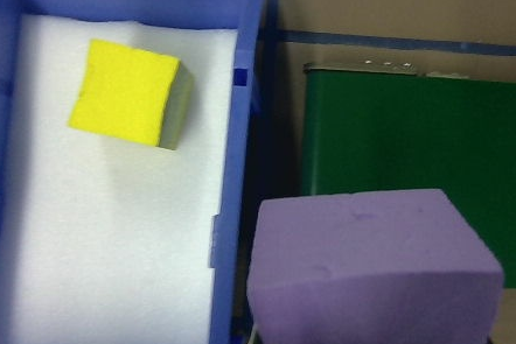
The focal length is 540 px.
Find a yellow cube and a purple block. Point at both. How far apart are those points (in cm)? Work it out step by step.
Yellow cube: pixel (136, 91), depth ~ 35.3 cm
Purple block: pixel (374, 287), depth ~ 12.7 cm
Offset across the image ~ 15.4 cm
Depth offset = 35.3 - 12.7 = 22.6 cm
Straight-line distance = sqrt(offset across the image**2 + depth offset**2) = sqrt(15.4**2 + 22.6**2) = 27.3 cm
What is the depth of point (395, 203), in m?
0.162
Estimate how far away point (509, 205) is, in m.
0.388
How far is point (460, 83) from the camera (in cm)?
38.9
